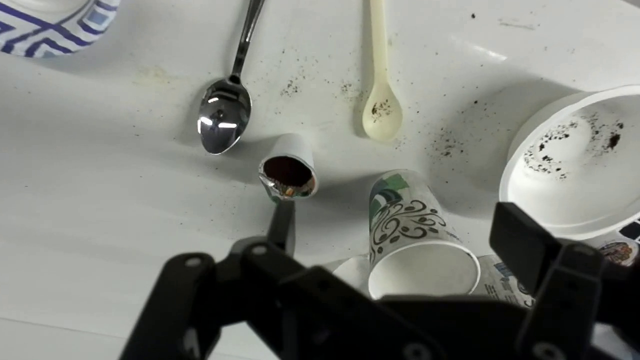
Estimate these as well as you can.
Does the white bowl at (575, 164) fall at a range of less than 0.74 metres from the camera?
Yes.

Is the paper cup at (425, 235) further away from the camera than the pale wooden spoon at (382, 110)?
No.

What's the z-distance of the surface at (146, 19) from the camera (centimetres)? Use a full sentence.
The surface at (146, 19) has a depth from the camera of 27.9 centimetres.

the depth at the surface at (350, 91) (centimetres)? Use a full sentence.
The range from the camera to the surface at (350, 91) is 31.5 centimetres.

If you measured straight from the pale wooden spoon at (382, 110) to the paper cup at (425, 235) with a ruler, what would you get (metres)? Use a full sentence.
A straight line from the pale wooden spoon at (382, 110) to the paper cup at (425, 235) would be 0.118 metres long.

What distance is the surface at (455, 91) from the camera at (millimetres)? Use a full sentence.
From the lens, the surface at (455, 91) is about 316 millimetres away.

